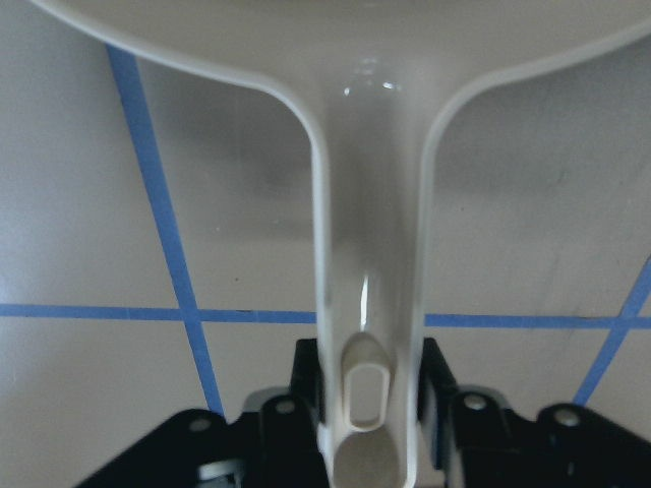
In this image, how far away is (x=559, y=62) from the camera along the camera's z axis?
16.3cm

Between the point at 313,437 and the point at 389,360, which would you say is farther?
the point at 389,360

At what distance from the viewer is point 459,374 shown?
11.38 inches

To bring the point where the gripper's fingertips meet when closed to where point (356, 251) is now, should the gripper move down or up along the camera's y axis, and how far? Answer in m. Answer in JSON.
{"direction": "up", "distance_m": 0.035}

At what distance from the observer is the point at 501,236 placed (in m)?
0.222

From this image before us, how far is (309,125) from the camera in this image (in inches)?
6.29

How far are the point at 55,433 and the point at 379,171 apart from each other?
1.055 ft

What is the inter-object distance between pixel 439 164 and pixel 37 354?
0.847ft

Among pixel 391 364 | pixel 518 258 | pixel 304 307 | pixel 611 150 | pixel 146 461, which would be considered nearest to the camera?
pixel 146 461

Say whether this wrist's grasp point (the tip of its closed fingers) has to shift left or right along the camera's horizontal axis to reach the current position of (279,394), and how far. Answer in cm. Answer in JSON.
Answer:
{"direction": "left", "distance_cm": 2.4}

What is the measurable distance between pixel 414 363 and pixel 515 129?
0.104m

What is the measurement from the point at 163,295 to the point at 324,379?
13.8 cm

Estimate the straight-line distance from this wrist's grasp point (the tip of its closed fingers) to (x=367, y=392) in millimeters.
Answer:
14

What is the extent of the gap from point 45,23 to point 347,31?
0.352ft

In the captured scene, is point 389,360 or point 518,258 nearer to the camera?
point 389,360

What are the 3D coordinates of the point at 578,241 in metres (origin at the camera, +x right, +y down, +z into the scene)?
(0.115, -0.001, 0.223)

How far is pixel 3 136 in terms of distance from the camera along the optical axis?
0.195 meters

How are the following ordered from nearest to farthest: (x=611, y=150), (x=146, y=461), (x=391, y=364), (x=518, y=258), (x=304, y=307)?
(x=146, y=461)
(x=391, y=364)
(x=611, y=150)
(x=518, y=258)
(x=304, y=307)

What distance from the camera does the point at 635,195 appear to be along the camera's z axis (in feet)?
0.680

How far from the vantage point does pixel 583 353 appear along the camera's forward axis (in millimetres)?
274

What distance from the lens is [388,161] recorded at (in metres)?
0.167

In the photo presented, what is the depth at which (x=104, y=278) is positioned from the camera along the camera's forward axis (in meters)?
0.244

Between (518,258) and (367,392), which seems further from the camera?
(518,258)

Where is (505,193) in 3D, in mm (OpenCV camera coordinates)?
(75, -21, 208)

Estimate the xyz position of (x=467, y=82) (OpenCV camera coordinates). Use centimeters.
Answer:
(4.4, -5.2, 15.5)

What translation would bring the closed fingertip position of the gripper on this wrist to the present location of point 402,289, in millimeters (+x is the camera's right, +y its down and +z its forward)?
(13, -22, 8)

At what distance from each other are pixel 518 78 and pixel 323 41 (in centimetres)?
6.9
